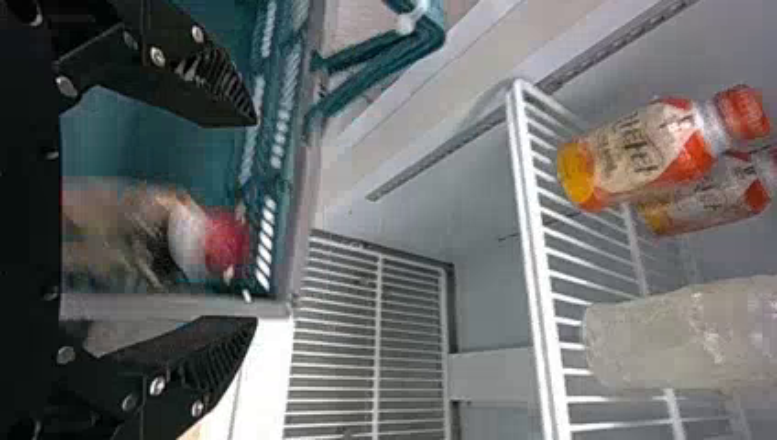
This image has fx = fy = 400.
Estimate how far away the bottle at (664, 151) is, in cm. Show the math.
True size ~ 6.0 cm
Edge pixels: (649, 105), (675, 185)
Apparent size = sqrt((675 - 649)**2 + (185 - 105)**2) = 84 px
Depth = focal length * true size / apparent size = 400 * 6.0 / 84 = 28.6 cm
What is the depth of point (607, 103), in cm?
39.0
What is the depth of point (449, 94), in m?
0.386
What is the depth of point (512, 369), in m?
0.675
